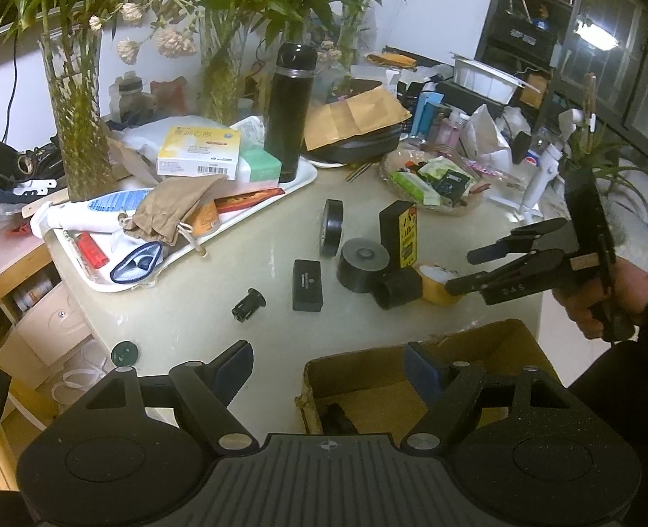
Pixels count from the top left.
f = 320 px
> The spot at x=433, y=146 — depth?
About 705 mm
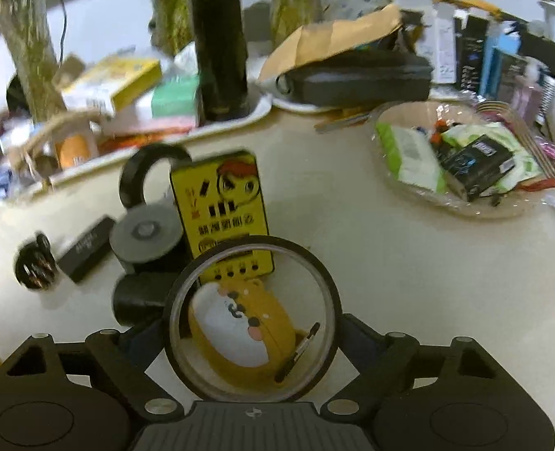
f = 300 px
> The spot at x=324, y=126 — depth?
About 388 mm
